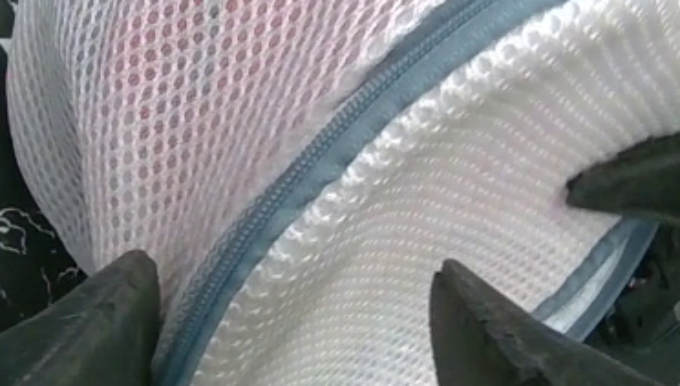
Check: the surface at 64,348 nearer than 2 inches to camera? no
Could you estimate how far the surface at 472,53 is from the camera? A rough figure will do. around 5 inches
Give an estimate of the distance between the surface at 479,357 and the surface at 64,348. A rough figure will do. around 2 inches
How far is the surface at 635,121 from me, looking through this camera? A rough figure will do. around 8 inches
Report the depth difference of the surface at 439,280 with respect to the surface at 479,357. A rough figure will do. around 1 inch
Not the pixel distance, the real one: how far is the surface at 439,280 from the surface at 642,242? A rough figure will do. around 5 inches
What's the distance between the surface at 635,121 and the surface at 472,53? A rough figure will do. around 3 inches
